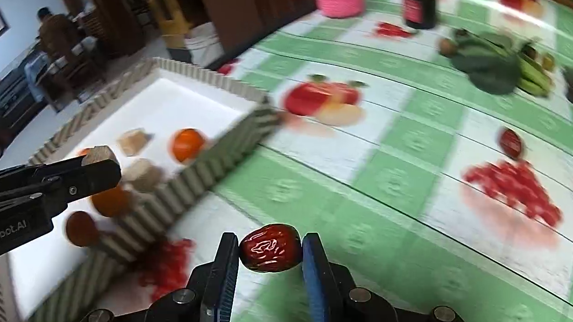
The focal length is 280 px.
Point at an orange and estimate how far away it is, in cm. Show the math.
Location: (187, 141)
Edges: (175, 158), (196, 130)
Size in the image = √((196 − 175)² + (158 − 130)²) = 35 px
Actual size ≈ 3.0 cm
Distance = focal length × actual size ÷ size in the image = 280 × 3.0 ÷ 35 = 24.0 cm
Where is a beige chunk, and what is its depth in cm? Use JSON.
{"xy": [131, 141], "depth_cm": 26.7}
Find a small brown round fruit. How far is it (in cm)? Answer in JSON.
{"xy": [80, 228], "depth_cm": 19.4}
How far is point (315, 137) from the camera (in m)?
0.240
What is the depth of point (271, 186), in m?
0.218
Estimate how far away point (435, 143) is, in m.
0.201
